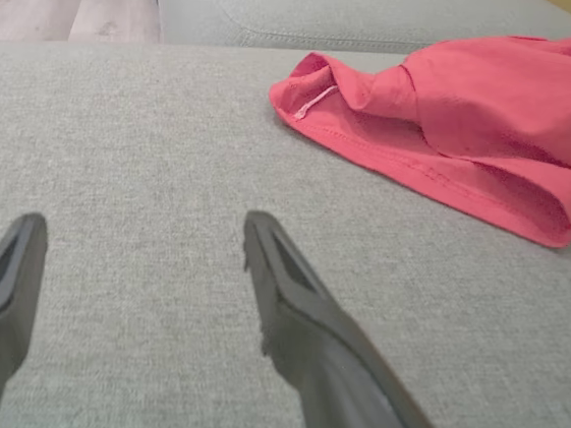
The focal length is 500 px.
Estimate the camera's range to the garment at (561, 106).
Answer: 27.4 centimeters.
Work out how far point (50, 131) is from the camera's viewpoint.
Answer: Point (50, 131) sits about 24.2 centimeters away.
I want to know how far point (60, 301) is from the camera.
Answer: Point (60, 301) sits about 16.5 centimeters away.
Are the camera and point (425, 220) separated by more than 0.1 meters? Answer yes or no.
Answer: yes
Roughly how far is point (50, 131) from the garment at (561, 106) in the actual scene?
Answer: ~25.1 centimeters
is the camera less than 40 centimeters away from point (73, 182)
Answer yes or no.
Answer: yes
